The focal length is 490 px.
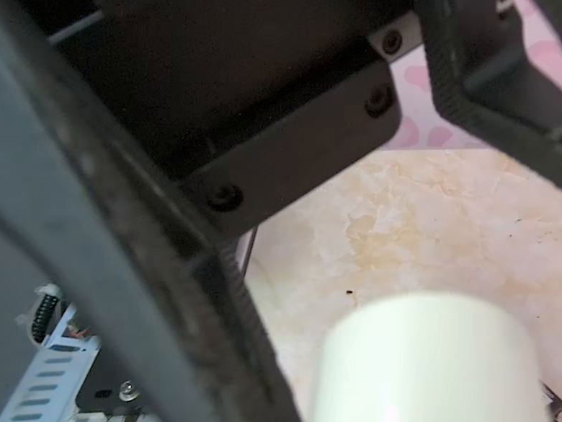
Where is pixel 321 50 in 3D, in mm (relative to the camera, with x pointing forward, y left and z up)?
(109, -10, 31)

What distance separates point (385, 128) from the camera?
11.9 cm

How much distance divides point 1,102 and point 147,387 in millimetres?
32

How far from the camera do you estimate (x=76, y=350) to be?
40.9 cm

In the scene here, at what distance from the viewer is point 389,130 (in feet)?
0.39

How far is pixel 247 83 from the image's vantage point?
0.356 ft

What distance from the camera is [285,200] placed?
0.12m

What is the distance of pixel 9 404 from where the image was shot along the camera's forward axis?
0.38m

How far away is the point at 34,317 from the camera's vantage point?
44.6 centimetres

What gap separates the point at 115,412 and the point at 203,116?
0.30 m

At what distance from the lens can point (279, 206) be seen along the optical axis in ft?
0.40

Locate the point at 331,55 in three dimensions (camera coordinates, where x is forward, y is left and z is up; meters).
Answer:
(0.111, -0.012, 0.031)

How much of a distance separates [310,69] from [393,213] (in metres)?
0.38

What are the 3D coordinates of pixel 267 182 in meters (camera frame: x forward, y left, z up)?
(0.117, 0.002, 0.006)

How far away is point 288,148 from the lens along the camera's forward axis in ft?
0.37
